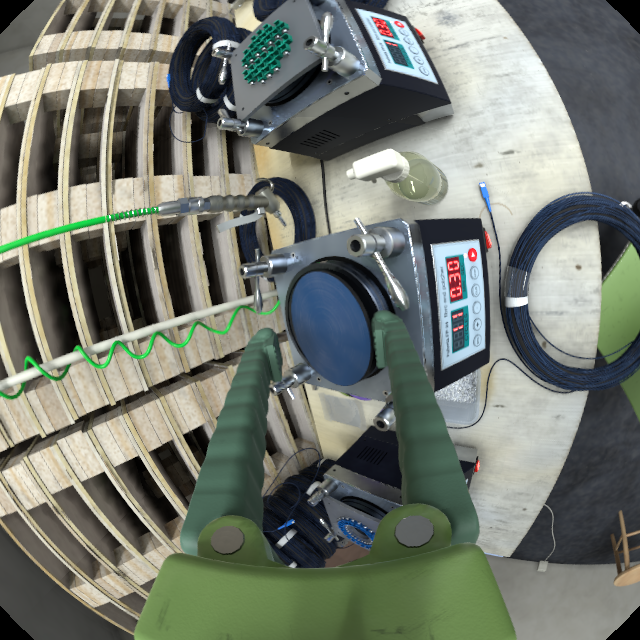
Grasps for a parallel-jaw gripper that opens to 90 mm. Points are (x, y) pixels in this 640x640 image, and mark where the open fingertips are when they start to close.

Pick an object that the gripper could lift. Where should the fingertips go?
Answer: [[366, 197], [405, 139]]

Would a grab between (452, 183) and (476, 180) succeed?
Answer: No

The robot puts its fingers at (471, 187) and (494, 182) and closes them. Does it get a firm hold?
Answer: Yes

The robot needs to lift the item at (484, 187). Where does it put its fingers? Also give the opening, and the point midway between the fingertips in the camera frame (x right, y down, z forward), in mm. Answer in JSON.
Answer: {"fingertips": [[471, 193], [497, 192]], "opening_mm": 40, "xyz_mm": [235, -182, 285]}

